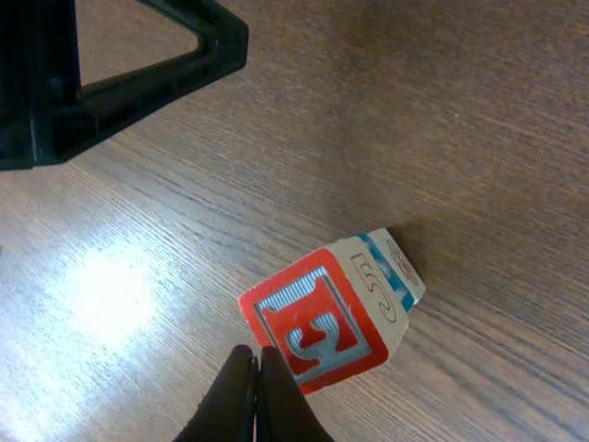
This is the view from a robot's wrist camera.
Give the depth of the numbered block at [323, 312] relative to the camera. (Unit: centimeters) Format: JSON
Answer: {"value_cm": 9.7}
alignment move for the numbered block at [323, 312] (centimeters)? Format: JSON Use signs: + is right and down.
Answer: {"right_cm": 1.7, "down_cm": -1.0}
